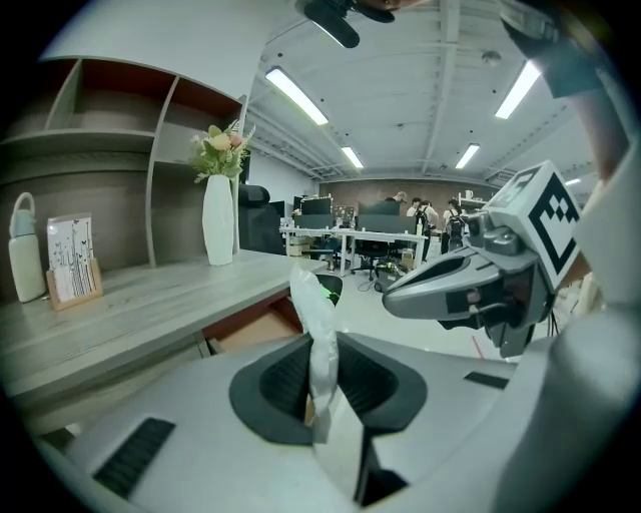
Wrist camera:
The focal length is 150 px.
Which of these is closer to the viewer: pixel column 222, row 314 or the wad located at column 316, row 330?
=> the wad located at column 316, row 330
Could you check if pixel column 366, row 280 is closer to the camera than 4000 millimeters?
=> yes
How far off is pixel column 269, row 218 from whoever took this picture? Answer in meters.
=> 1.109 meters
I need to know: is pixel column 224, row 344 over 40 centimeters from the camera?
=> no
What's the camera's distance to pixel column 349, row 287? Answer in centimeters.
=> 216.5 centimeters
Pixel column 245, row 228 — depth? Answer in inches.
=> 35.7 inches
